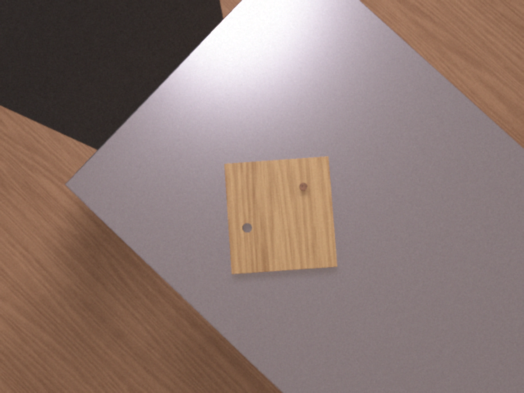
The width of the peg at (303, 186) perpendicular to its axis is 1 cm.
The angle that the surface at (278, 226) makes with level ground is 0 deg.
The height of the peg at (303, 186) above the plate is 1 cm.
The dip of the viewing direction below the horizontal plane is 87 deg.
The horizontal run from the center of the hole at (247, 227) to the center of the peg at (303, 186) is 10 cm.
